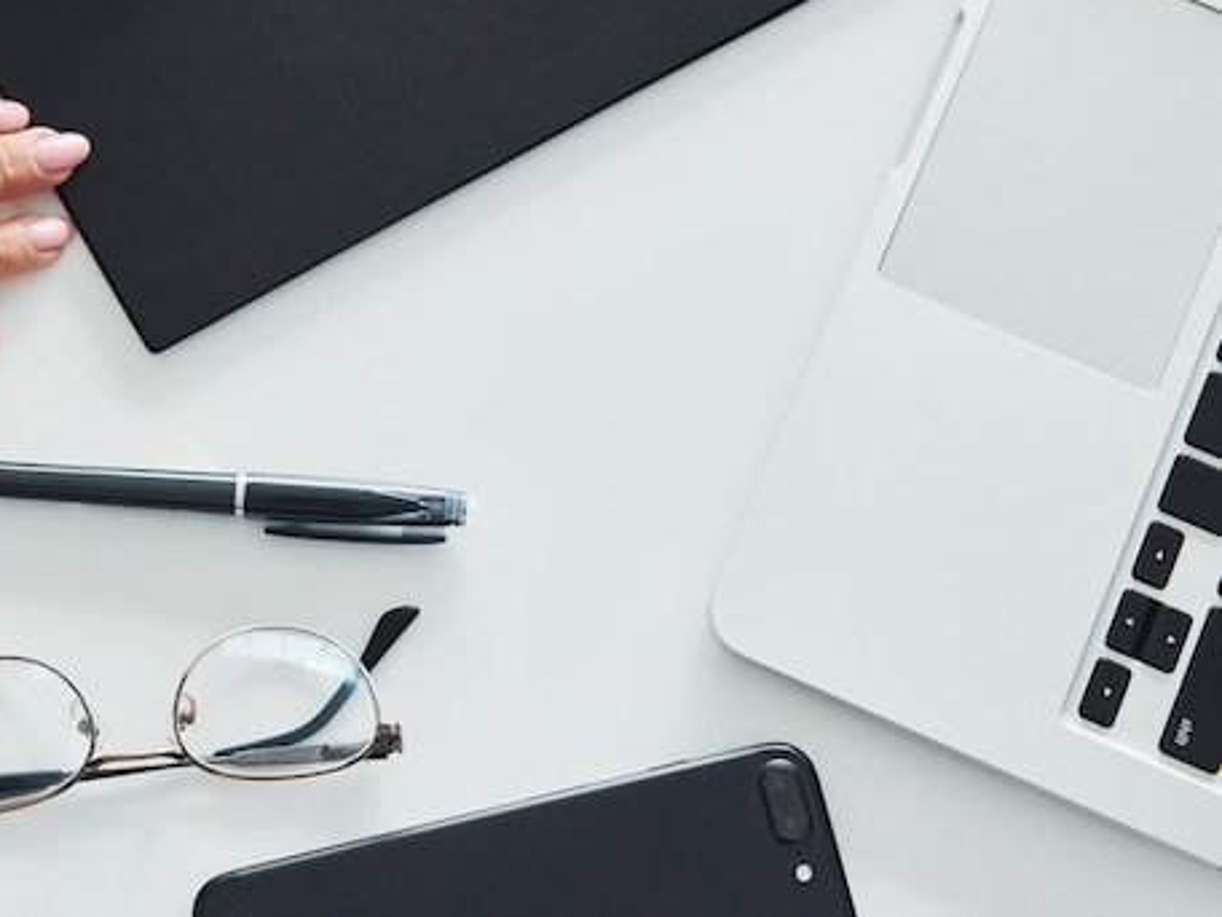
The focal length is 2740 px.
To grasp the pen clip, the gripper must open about 4 mm.
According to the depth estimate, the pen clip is 685 mm from the camera.
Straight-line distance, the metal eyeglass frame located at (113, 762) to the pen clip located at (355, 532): 83 mm.
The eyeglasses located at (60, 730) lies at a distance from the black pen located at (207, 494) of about 69 mm.
